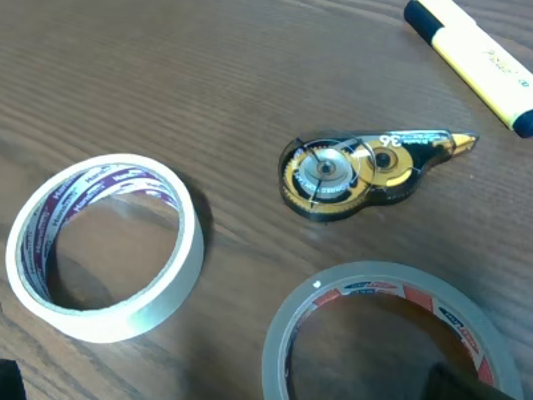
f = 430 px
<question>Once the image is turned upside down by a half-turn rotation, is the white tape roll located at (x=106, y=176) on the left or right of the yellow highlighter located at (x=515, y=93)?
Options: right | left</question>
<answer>right</answer>
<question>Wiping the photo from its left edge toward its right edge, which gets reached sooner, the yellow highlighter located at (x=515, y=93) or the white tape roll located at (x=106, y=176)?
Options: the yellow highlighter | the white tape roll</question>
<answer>the white tape roll</answer>
